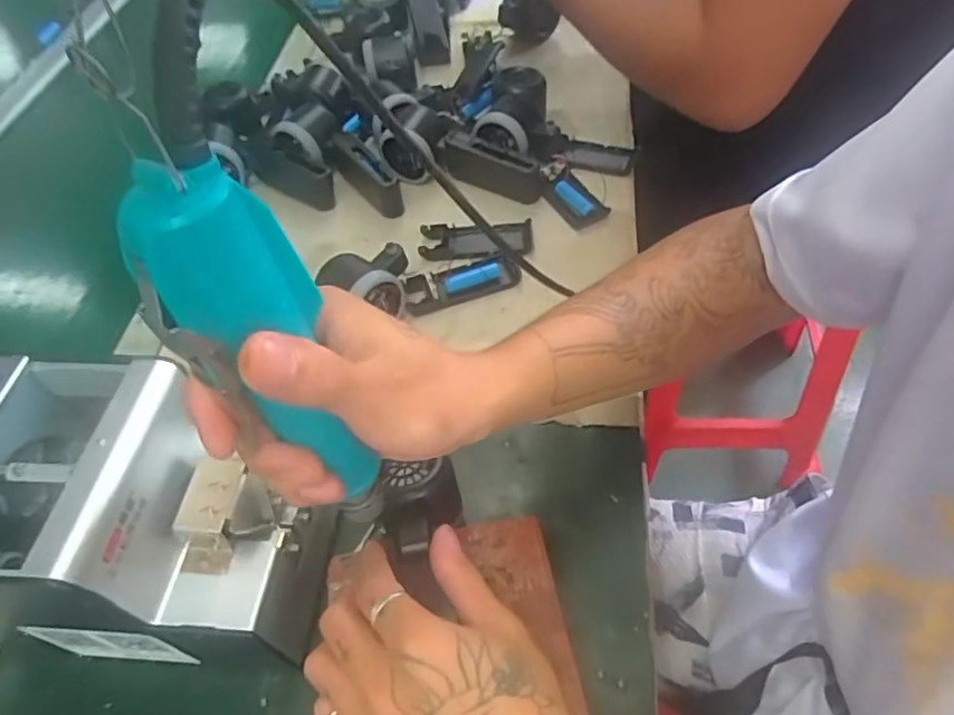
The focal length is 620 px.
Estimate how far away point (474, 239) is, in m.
0.572
